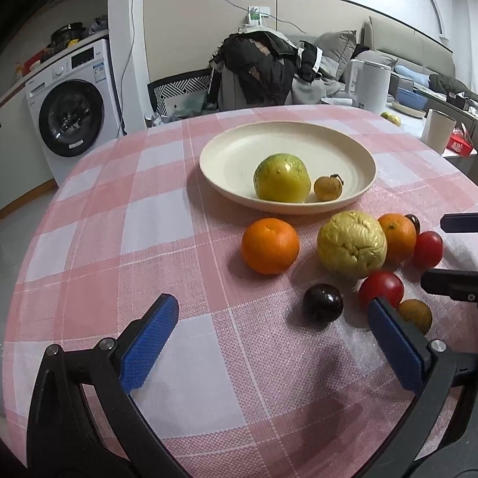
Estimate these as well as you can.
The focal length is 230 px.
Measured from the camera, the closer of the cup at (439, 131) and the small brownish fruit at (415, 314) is the small brownish fruit.
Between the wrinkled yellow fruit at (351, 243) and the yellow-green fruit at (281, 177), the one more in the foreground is the wrinkled yellow fruit.
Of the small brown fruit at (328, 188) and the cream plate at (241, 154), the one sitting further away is the cream plate.
